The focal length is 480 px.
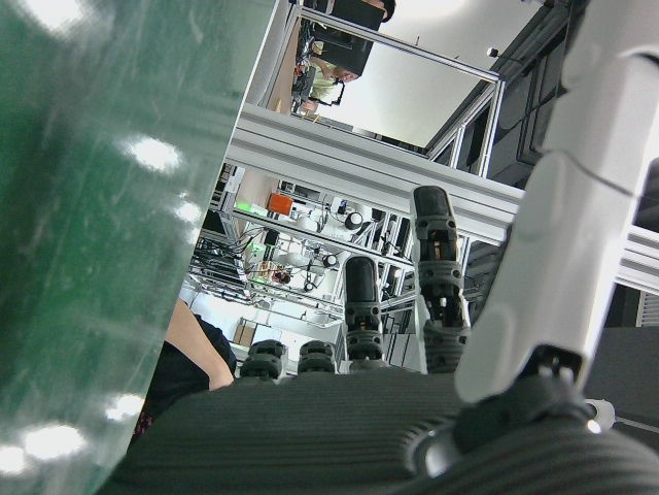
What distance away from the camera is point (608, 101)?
0.08 metres

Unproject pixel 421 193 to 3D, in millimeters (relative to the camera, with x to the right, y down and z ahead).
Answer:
(41, -26, 215)

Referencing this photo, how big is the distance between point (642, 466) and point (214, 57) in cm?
19.0

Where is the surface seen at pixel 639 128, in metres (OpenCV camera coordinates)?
(0.049, -0.020, 0.076)

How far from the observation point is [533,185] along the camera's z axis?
0.08m

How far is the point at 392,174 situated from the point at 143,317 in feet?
1.13

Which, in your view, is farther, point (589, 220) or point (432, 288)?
point (432, 288)

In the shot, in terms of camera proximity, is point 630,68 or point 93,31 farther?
point 93,31

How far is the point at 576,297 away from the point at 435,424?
3.5cm

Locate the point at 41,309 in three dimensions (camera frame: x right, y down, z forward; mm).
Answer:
(-69, 14, 114)

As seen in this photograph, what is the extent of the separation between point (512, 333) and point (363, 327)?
155 millimetres

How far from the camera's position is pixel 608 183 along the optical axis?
0.07 m

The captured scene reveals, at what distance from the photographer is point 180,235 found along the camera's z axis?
224 mm

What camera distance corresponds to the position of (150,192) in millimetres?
164

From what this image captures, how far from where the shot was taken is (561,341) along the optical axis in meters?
0.07

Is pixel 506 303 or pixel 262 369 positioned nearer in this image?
pixel 506 303

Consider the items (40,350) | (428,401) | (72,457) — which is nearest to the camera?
(428,401)

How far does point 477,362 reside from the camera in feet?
0.26

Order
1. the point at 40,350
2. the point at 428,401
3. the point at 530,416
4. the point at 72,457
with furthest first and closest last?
the point at 72,457, the point at 40,350, the point at 428,401, the point at 530,416

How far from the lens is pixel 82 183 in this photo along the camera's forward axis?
0.377 ft

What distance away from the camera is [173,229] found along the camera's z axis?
20.7 centimetres

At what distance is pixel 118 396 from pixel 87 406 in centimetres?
3.6

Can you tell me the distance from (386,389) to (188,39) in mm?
128
